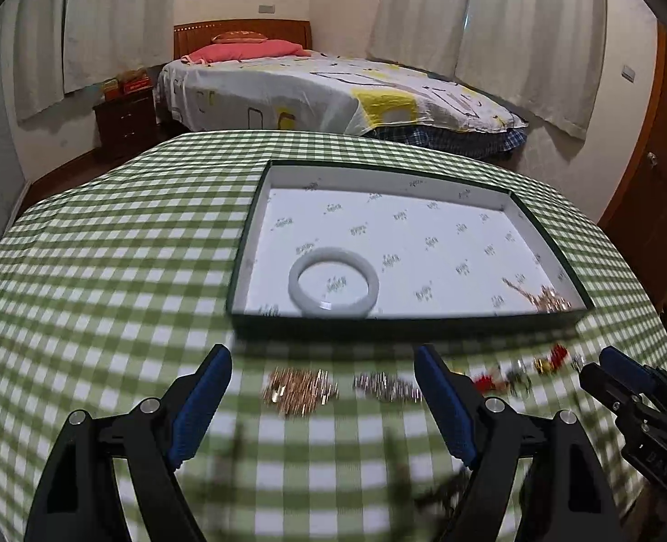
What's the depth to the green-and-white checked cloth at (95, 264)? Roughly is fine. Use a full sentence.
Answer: The range from the camera to the green-and-white checked cloth at (95, 264) is 204 mm.
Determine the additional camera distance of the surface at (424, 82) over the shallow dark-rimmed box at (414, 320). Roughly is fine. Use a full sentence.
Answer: From the viewpoint, the surface at (424, 82) is farther than the shallow dark-rimmed box at (414, 320) by approximately 907 mm.
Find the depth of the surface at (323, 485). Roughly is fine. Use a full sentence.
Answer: From the lens, the surface at (323, 485) is about 119 mm away.
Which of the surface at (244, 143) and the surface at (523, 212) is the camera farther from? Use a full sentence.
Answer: From the camera's viewpoint, the farther of the surface at (244, 143) and the surface at (523, 212) is the surface at (244, 143).
